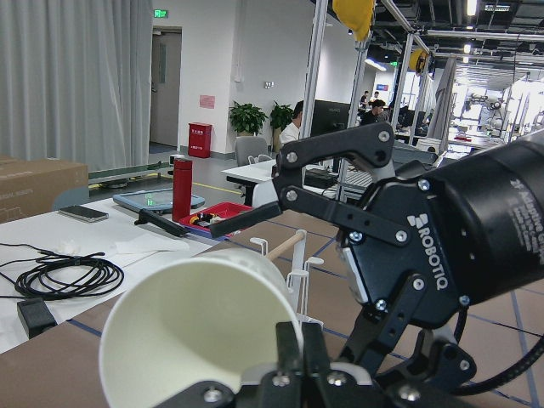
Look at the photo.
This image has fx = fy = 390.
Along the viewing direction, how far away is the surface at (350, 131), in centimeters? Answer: 20.2 cm
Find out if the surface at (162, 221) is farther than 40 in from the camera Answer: Yes
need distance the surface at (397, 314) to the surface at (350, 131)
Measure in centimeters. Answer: 9.5 cm
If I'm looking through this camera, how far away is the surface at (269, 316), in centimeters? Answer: 22.0 cm
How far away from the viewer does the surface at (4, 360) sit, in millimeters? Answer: 559 mm
